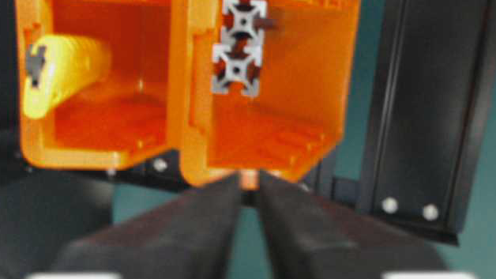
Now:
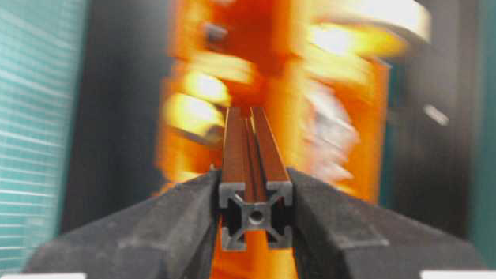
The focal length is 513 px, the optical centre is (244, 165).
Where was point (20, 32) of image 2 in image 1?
out of view
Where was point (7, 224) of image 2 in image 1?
out of view
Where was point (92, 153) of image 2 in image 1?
out of view
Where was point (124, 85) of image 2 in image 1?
out of view
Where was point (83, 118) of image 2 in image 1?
out of view
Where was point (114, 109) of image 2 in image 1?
out of view
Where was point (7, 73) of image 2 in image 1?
out of view
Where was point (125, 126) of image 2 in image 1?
out of view
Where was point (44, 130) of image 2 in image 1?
out of view
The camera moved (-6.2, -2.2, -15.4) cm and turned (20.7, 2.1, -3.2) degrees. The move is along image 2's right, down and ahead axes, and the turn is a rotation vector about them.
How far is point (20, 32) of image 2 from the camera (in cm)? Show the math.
Match in image 1: out of view, so can't triangulate
Estimated depth ~ 43.6 cm
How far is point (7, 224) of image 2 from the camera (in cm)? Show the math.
Match in image 1: out of view, so can't triangulate
Estimated depth ~ 44.0 cm
